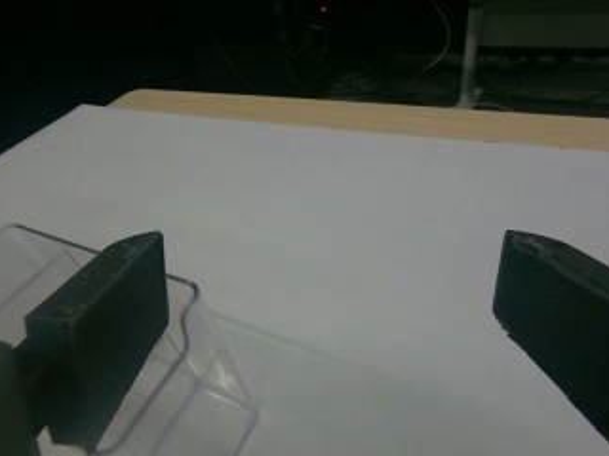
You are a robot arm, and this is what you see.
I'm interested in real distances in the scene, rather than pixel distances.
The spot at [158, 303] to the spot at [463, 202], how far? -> 26.5 cm
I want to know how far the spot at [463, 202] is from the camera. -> 30.6 cm
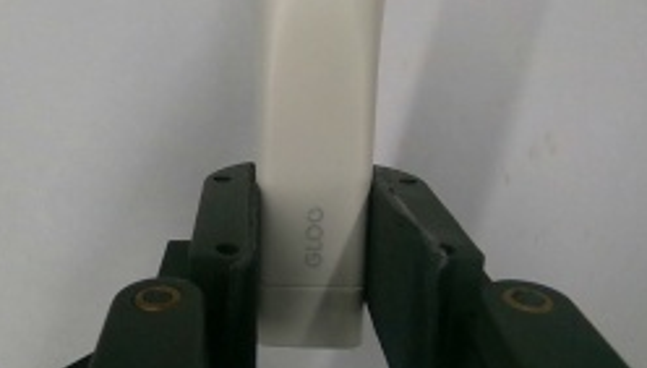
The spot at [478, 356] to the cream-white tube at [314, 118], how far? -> 4.8 cm
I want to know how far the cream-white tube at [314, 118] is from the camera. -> 10.2 cm
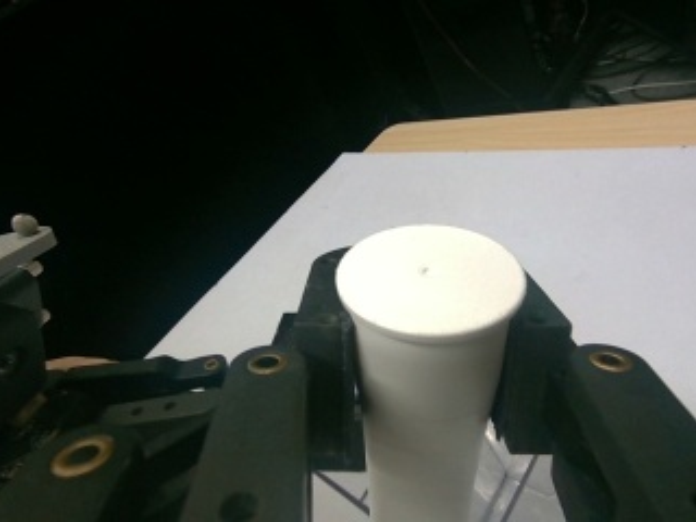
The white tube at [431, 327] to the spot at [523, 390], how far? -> 2.1 cm
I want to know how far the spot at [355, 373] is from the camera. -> 8.5 cm
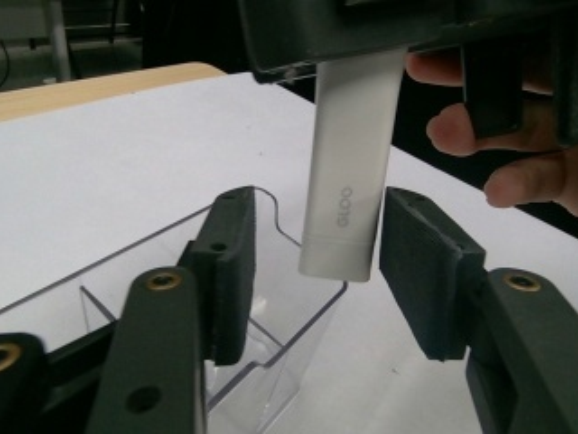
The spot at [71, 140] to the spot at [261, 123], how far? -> 19.3 cm
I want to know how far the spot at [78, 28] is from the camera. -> 195.3 cm
